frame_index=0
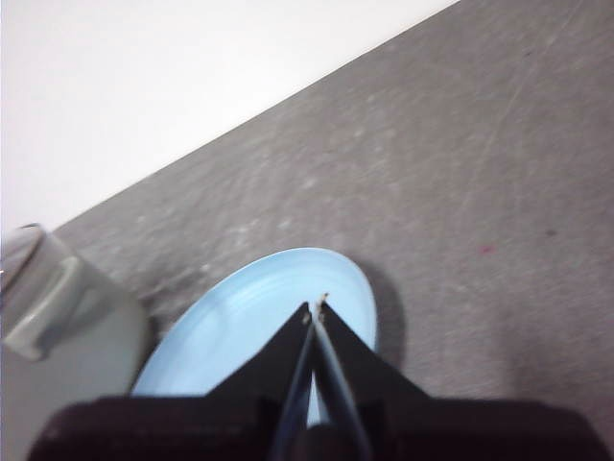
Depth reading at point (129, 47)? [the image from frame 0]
74 centimeters
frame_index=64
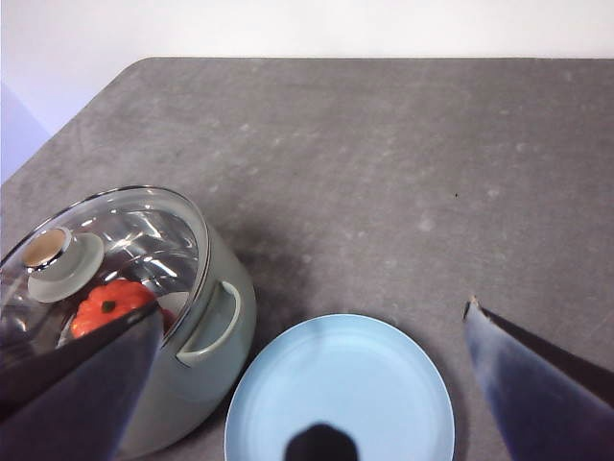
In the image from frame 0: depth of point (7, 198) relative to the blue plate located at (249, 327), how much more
63 centimeters
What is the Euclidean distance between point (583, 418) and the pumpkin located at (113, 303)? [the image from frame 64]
40 centimeters
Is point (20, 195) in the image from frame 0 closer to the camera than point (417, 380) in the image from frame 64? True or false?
false
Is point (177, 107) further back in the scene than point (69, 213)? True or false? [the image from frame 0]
false
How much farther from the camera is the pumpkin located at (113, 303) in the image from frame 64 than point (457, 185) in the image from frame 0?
7 centimeters
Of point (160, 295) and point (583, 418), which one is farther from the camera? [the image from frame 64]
point (160, 295)
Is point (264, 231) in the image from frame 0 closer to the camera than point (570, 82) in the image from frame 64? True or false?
true
